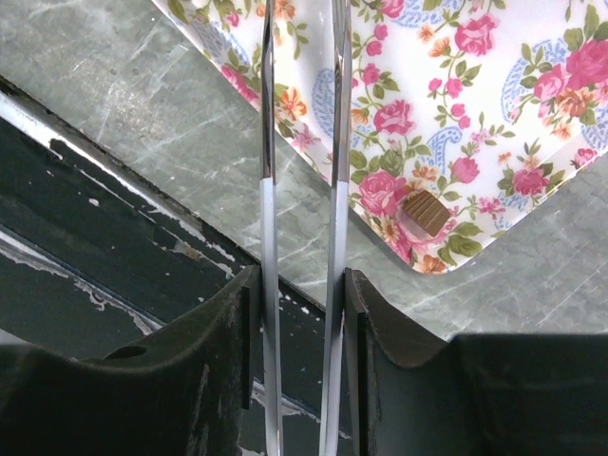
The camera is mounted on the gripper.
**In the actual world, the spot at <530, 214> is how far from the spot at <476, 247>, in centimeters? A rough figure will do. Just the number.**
4

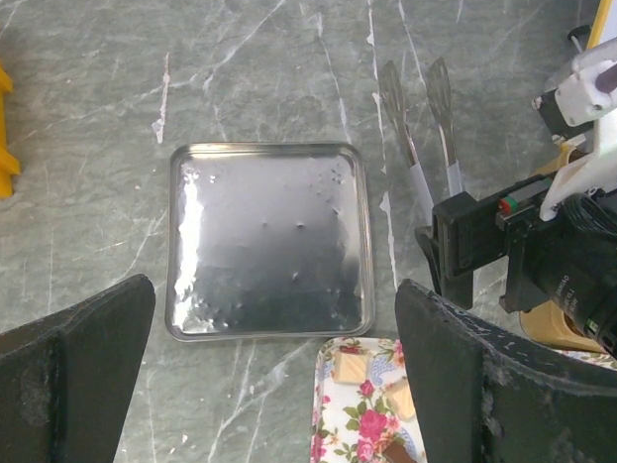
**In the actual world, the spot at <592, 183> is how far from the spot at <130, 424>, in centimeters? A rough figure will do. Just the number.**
37

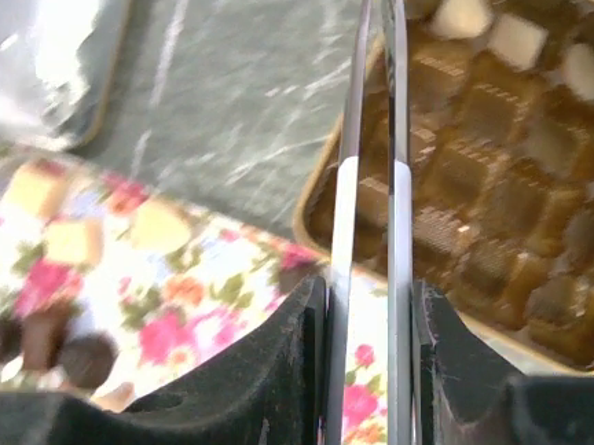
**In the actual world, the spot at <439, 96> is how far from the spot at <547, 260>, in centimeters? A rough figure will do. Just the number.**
11

